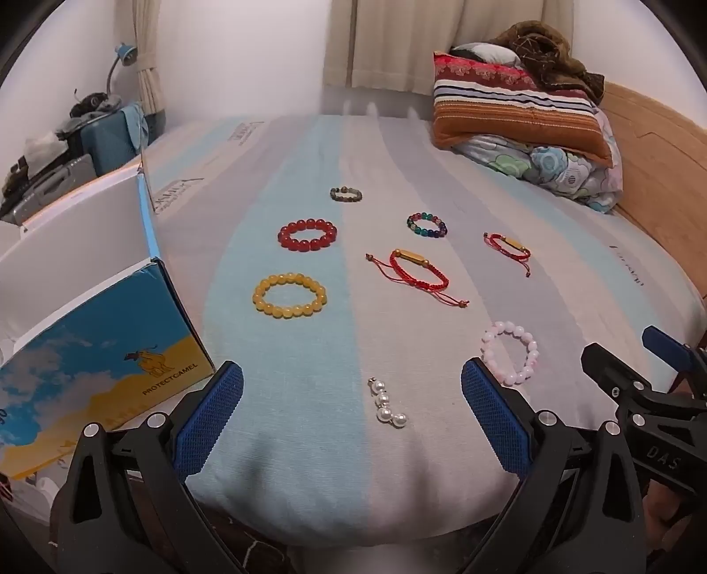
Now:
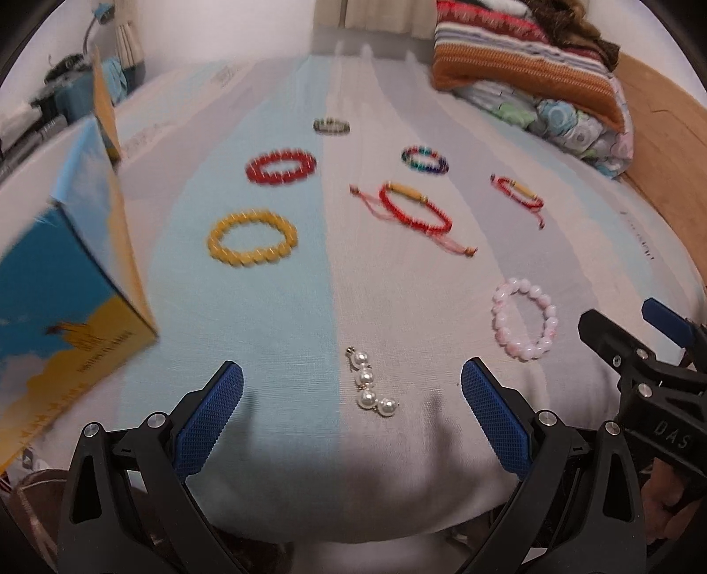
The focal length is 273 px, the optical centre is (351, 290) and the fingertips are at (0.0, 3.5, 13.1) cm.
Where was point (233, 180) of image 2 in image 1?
[267, 245]
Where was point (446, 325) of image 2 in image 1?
[444, 361]
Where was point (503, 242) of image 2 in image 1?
[492, 292]
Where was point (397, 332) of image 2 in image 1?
[407, 367]
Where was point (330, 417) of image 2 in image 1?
[355, 430]
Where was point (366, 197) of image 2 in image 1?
[380, 263]
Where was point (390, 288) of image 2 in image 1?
[400, 334]
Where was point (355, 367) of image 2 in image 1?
[375, 392]
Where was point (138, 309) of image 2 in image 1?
[204, 347]
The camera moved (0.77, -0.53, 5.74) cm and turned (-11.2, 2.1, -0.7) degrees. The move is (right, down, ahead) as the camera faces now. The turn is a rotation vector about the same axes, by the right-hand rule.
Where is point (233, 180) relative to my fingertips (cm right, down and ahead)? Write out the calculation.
In image 1: (267, 245)
Lens distortion: too large to triangulate
Depth ≈ 25.0 cm
Right of the camera ≈ -12.4 cm
Down from the camera ≈ -11.6 cm
From the fingertips = (right, down, depth) - fingertips = (-12.4, -11.6, 25.0) - (0.0, 3.5, 13.1) = (-12.4, -15.1, 11.9) cm
Between the fingers? no
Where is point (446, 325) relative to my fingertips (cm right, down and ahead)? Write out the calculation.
In image 1: (444, 361)
Lens distortion: too large to triangulate
Depth ≈ 17.4 cm
Right of the camera ≈ 6.4 cm
Down from the camera ≈ 2.4 cm
From the fingertips = (right, down, depth) - fingertips = (6.4, 2.4, 17.4) - (0.0, 3.5, 13.1) = (6.4, -1.1, 4.3) cm
Between the fingers? no
